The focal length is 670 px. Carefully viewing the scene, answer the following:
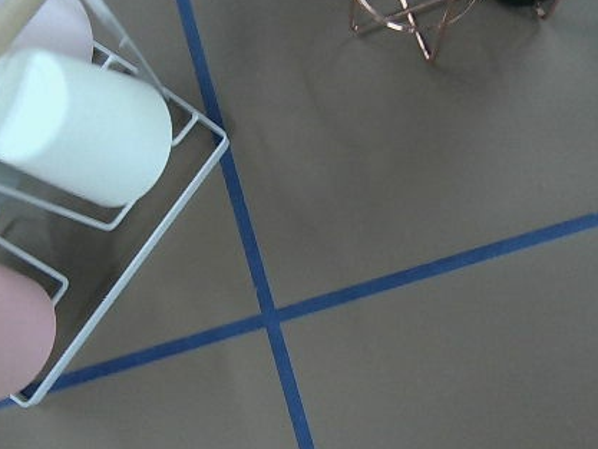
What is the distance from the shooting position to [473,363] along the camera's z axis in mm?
442

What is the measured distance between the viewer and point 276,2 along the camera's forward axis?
1.634ft

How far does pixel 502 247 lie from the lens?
0.456 meters

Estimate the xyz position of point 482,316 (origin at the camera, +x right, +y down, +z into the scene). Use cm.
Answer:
(12.4, 6.2, 44.8)

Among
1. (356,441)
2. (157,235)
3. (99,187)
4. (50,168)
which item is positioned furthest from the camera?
(157,235)

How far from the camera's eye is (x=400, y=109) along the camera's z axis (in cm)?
47.8

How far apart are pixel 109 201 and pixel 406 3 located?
0.851 ft

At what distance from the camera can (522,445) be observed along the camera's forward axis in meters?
0.431

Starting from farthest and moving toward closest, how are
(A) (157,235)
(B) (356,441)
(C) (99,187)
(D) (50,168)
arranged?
(A) (157,235) > (B) (356,441) > (C) (99,187) > (D) (50,168)

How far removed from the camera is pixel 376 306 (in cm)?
45.3

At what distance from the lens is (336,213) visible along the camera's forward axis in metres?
0.467

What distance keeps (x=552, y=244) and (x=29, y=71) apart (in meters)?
0.341

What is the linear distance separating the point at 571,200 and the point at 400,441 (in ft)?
0.660

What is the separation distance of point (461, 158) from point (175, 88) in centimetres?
21.1

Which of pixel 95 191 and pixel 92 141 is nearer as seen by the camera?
pixel 92 141

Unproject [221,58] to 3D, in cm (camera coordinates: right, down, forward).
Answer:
(-5.7, -12.2, 49.2)

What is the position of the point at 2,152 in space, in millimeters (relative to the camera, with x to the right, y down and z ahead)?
(-143, -35, 324)

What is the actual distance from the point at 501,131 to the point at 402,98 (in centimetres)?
7.3

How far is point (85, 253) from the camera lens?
1.542ft

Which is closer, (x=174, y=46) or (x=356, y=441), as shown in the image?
(x=356, y=441)

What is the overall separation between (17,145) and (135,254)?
0.519 feet

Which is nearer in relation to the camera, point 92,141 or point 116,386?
point 92,141

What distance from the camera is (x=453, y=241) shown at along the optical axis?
1.504 feet
